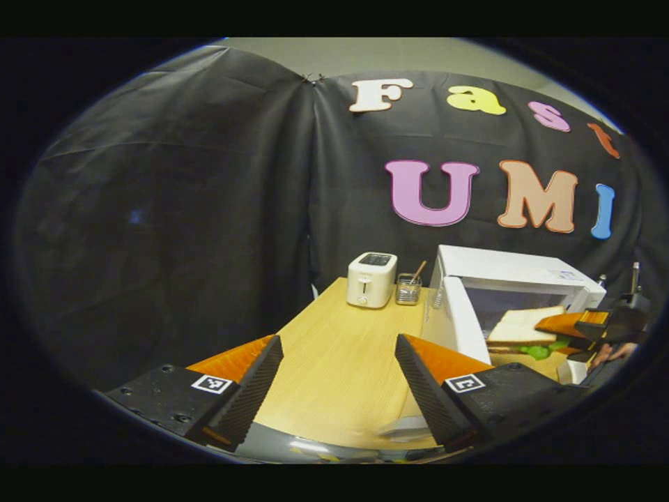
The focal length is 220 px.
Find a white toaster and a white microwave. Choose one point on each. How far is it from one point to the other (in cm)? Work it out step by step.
White toaster: at (369, 277), depth ≈ 60.4 cm
White microwave: at (487, 283), depth ≈ 32.5 cm
Difference in the image plane ≈ 17.6 cm
Depth difference = 60.4 - 32.5 = 27.9 cm
Straight-line distance = √(difference in the image plane² + depth difference²) = √(17.6² + 27.9²) = 33.0 cm
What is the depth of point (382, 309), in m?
0.646
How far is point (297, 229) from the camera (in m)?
0.795
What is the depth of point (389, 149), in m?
0.693
